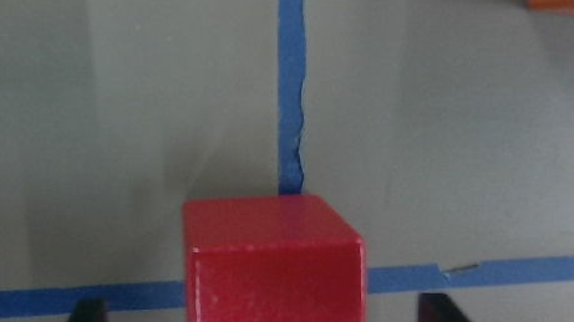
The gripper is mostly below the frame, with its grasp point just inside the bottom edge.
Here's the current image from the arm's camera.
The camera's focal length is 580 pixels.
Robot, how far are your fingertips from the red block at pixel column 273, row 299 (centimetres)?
It's 0.7 cm.
